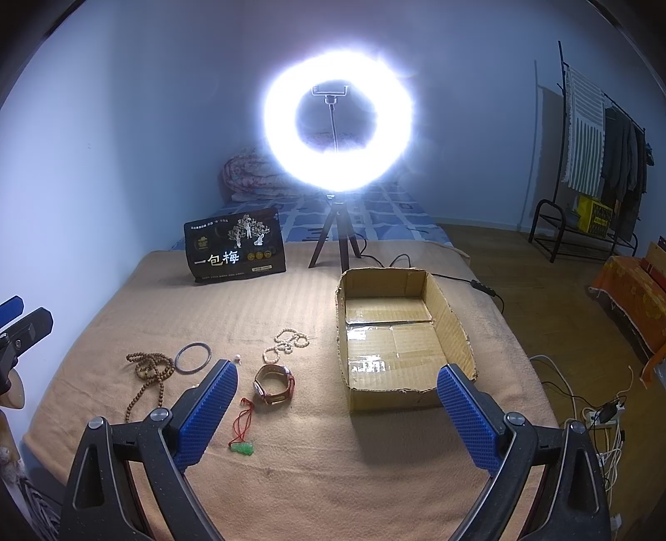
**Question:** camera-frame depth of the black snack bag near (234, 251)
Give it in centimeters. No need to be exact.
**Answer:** roughly 56 centimeters

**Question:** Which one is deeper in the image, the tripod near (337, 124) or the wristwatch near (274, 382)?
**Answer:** the tripod

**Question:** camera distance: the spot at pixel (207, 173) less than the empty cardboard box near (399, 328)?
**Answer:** no

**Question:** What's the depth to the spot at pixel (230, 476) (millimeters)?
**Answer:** roughly 225 millimeters

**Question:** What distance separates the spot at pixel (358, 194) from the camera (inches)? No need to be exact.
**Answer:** roughly 50 inches

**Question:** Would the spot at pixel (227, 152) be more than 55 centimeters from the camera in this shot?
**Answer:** yes

